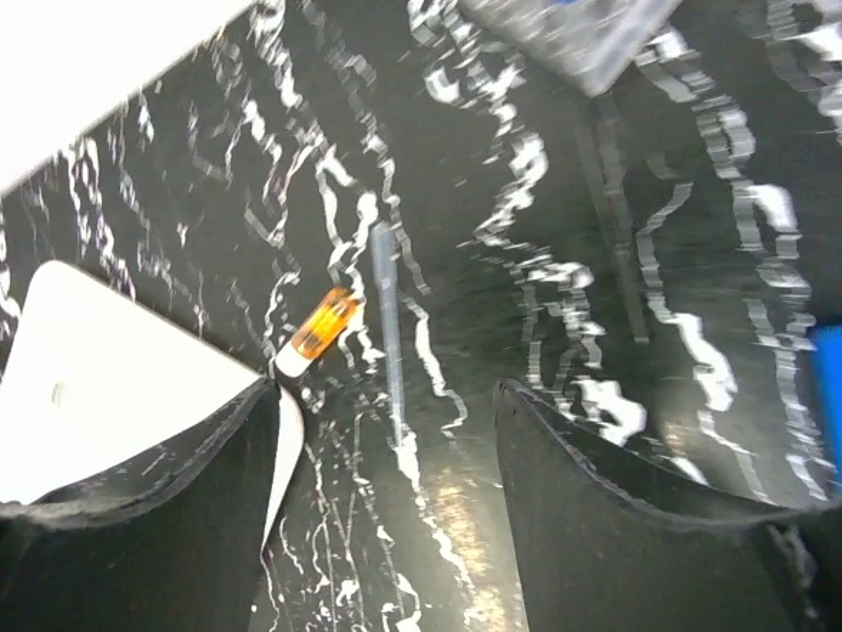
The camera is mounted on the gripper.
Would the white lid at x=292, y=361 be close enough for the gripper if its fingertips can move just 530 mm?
Yes

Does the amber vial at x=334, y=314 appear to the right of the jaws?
No

